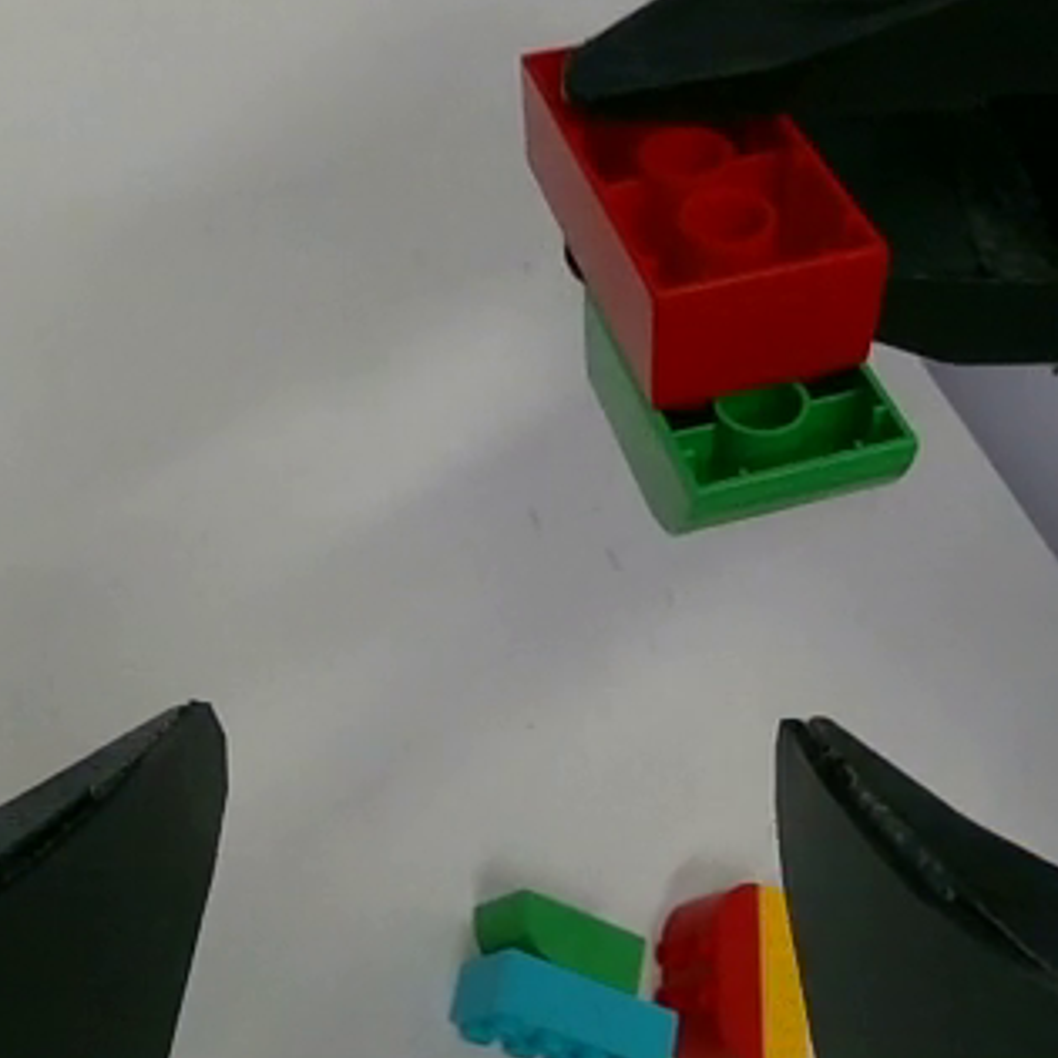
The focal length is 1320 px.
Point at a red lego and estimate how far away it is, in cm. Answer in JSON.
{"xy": [703, 206], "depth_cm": 17.3}
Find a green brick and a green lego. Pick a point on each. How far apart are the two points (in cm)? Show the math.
Green brick: pixel (559, 935), depth ~ 40.4 cm
Green lego: pixel (770, 438), depth ~ 17.0 cm
Offset in the image plane ~ 13.0 cm
Depth offset = 40.4 - 17.0 = 23.4 cm
Straight-line distance = sqrt(offset in the image plane**2 + depth offset**2) = sqrt(13.0**2 + 23.4**2) = 26.8 cm
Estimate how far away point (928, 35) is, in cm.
17.4
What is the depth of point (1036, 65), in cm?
17.8
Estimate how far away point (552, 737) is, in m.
0.469
